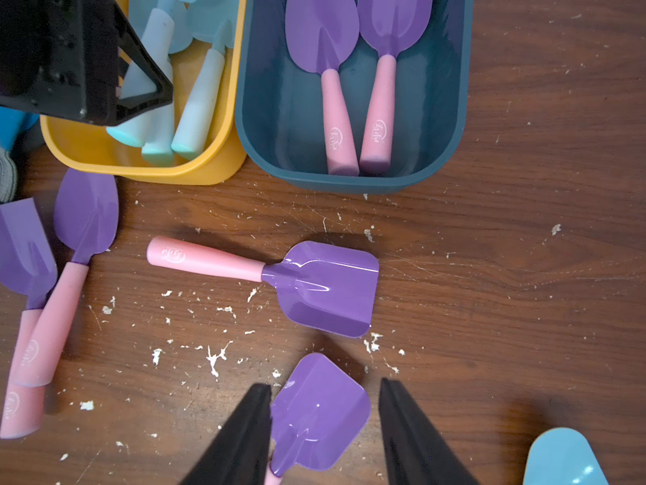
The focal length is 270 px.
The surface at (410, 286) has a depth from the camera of 25 cm.
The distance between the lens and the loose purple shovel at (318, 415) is 23 cm.
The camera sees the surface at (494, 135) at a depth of 26 cm.
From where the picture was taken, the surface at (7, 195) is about 27 cm away.
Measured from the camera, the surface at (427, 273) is 25 cm away.
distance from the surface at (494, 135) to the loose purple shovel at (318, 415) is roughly 29 cm
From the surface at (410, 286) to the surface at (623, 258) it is 18 cm.
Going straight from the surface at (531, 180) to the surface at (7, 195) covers 52 cm.
